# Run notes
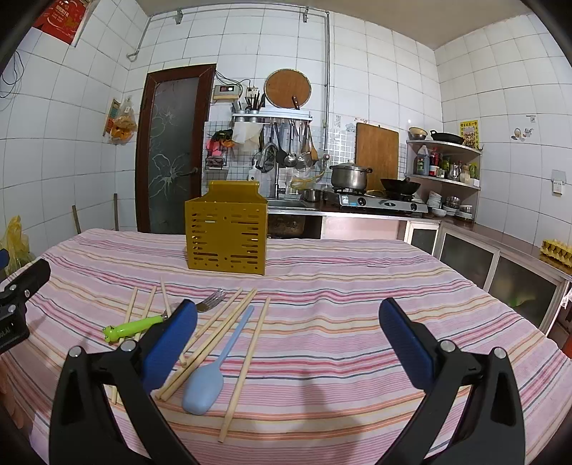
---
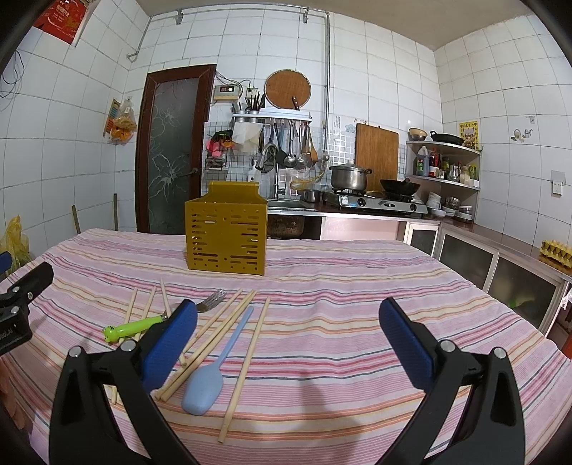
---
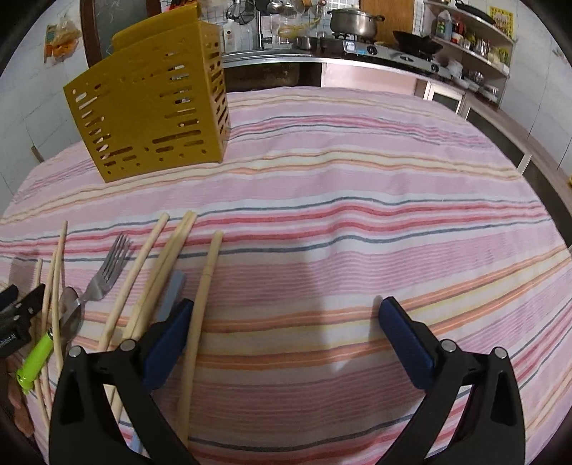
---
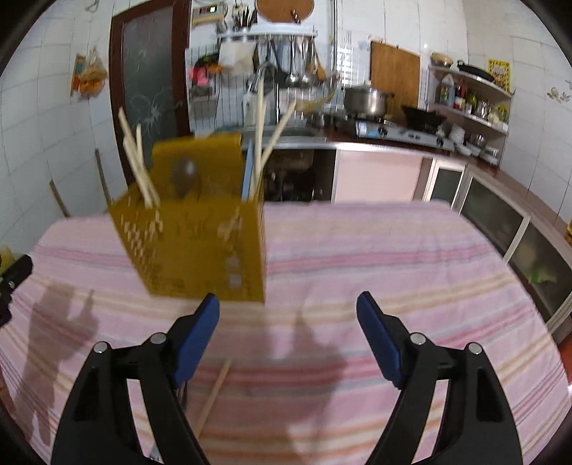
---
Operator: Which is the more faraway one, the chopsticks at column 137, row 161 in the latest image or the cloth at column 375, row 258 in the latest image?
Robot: cloth
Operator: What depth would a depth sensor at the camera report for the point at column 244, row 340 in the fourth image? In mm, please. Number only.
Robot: 198
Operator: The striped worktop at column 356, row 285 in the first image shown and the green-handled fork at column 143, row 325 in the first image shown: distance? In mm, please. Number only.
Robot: 327
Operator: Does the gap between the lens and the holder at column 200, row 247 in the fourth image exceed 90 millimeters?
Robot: yes
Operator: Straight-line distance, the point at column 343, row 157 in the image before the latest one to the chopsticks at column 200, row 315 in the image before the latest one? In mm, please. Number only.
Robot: 159
